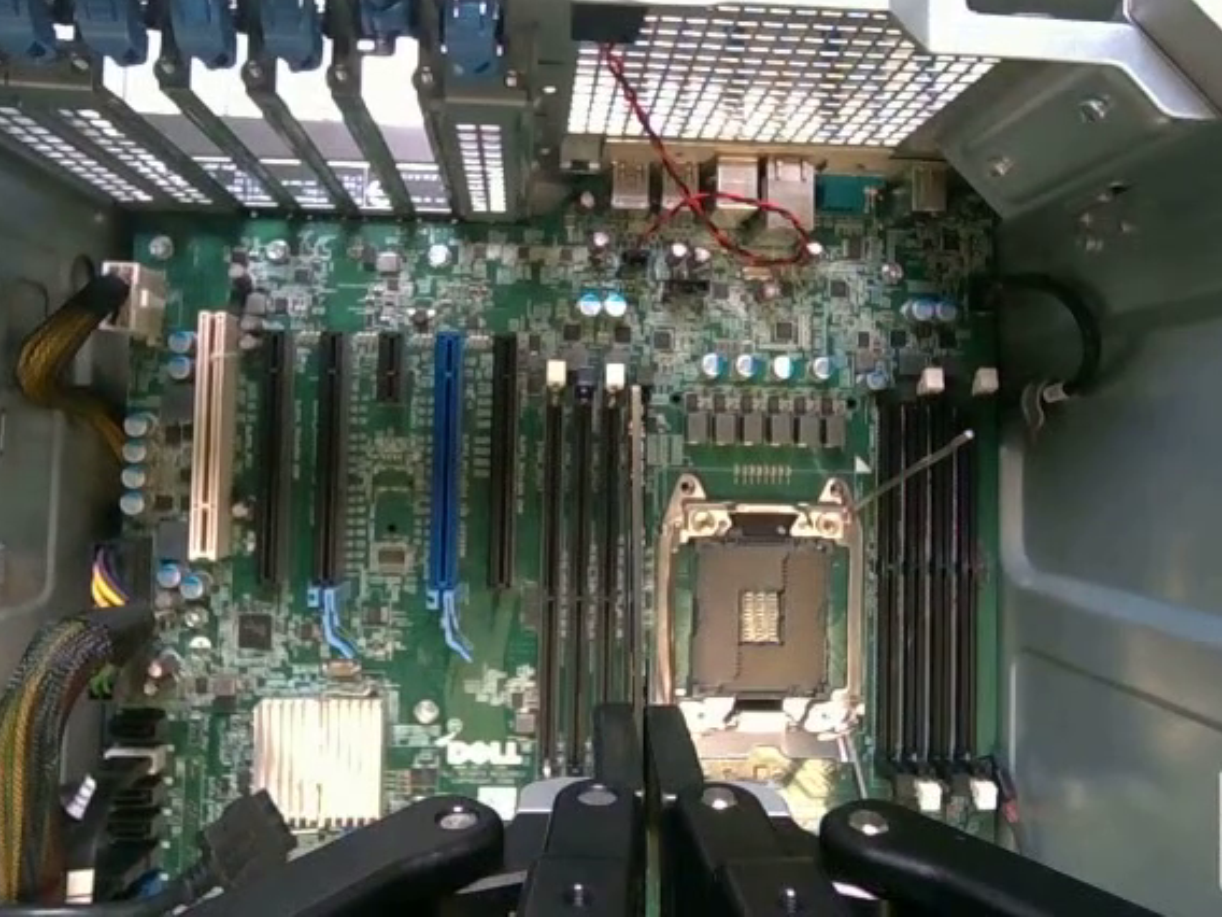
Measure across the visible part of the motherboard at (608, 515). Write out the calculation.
Actual span ≈ 32.0 cm
Edges: (123, 538), (995, 497)
Span in the image = √((995 - 123)² + (538 - 497)²) = 873 px
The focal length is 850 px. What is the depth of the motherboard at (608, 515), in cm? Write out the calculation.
Distance from the camera = focal length · actual span / span in the image = 850 · 32.0 / 873 = 31.2 cm
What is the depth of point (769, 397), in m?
0.32
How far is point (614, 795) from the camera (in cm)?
10.4
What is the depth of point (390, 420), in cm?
31.0
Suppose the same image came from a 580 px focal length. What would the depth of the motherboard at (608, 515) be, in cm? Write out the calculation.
Distance from the camera = focal length · actual span / span in the image = 580 · 32.0 / 873 = 21.3 cm
